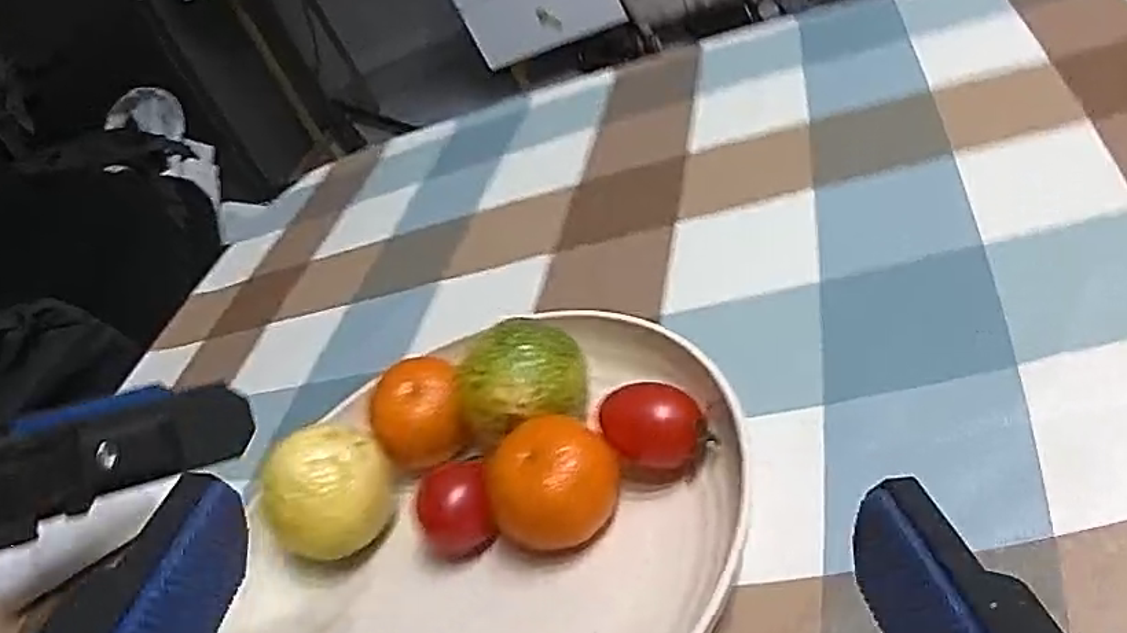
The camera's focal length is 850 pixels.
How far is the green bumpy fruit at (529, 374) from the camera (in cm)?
31.8
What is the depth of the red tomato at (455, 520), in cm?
31.9
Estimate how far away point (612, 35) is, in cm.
208.4
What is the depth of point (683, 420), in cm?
28.3
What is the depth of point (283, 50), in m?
2.527
